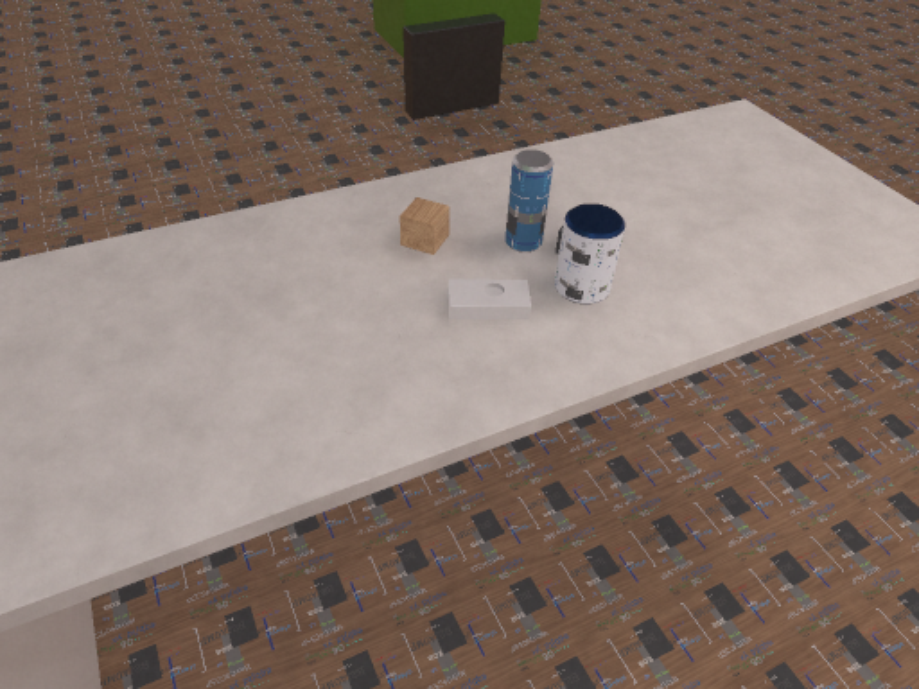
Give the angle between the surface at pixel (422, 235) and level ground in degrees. approx. 90 degrees
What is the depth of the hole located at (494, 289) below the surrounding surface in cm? approx. 0.7 cm
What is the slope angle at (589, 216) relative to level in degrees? approx. 0 degrees
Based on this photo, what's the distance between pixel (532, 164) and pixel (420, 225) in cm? approx. 16.8 cm
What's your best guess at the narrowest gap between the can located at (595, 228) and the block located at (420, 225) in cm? approx. 16.9 cm
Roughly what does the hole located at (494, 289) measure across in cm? approx. 2.7 cm
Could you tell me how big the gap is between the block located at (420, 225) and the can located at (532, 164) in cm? approx. 8.0 cm
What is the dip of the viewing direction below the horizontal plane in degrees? approx. 44 degrees
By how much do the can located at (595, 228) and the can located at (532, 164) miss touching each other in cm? approx. 5.7 cm
